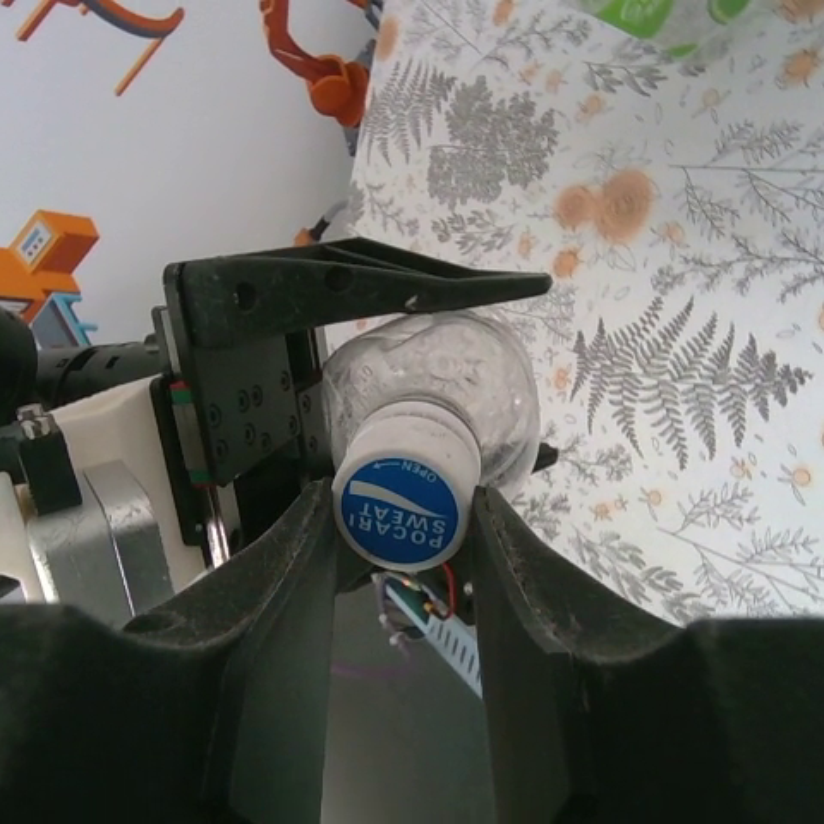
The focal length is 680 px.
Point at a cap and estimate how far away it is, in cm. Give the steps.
Position in the image: (409, 471)
Edge pixels: (341, 468), (471, 501)
Size in the image = sqrt((471 - 341)^2 + (501 - 468)^2) = 134 px
Real size: about 2.7 cm
Distance = focal length * real size / size in the image = 680 * 2.7 / 134 = 13.7 cm
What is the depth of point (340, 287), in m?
0.200
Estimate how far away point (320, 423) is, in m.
0.239
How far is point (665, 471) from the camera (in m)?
0.410
